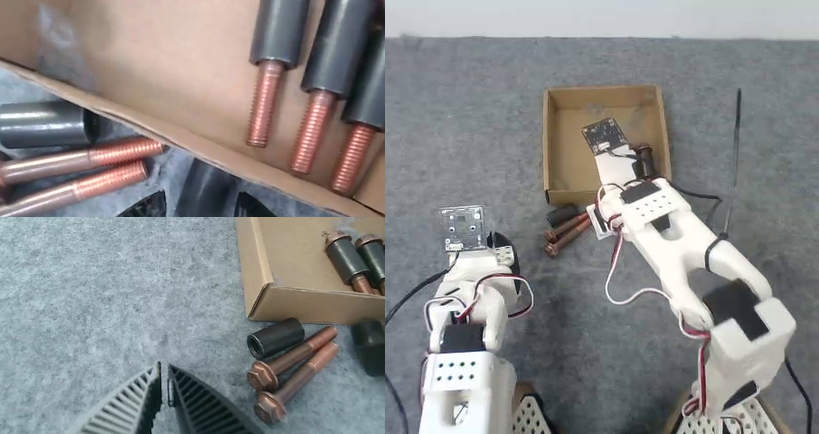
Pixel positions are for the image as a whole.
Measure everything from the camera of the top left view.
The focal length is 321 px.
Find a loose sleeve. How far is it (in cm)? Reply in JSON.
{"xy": [42, 124], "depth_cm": 13.1}
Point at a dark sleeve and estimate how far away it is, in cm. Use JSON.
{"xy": [202, 194], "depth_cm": 13.4}
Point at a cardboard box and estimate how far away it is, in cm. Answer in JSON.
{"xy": [140, 23], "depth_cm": 13.9}
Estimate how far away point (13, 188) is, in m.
0.144
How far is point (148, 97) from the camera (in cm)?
14.0
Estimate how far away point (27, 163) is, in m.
0.137
